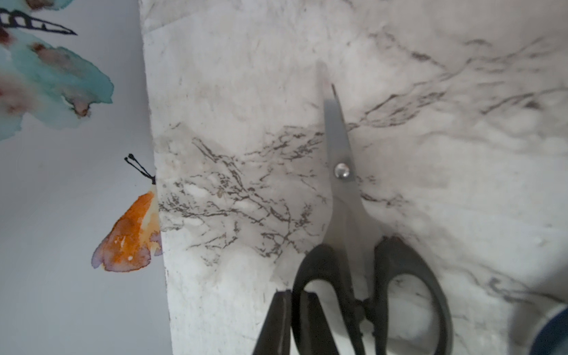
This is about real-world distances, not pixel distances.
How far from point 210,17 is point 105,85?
0.131 metres

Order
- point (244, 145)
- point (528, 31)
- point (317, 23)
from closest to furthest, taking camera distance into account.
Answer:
point (528, 31), point (317, 23), point (244, 145)

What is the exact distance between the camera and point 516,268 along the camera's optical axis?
0.243 feet

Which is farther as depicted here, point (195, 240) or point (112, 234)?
point (112, 234)

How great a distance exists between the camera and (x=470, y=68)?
0.074 m

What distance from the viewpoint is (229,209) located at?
12.9 centimetres

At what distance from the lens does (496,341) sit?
79mm

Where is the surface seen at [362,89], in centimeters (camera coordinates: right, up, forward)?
(3.1, 3.3, 9.0)

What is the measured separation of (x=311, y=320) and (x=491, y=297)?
63mm

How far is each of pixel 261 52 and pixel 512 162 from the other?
0.106 metres

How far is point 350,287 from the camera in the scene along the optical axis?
0.100 m

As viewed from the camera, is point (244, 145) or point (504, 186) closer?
point (504, 186)

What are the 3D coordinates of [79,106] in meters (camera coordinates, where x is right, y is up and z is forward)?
(-0.155, 0.050, 0.181)

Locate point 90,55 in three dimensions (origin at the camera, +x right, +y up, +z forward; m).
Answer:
(-0.151, 0.090, 0.186)

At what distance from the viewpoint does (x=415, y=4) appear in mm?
79

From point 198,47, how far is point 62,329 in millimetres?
211

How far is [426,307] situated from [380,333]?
2.1 cm

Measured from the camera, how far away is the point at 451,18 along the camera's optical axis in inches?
2.93

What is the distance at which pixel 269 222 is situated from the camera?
4.63 inches

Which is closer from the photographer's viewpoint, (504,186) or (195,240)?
(504,186)

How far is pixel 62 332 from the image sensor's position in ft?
0.581

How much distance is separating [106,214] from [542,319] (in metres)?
0.262

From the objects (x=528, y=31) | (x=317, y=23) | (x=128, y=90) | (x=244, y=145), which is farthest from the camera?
(x=128, y=90)
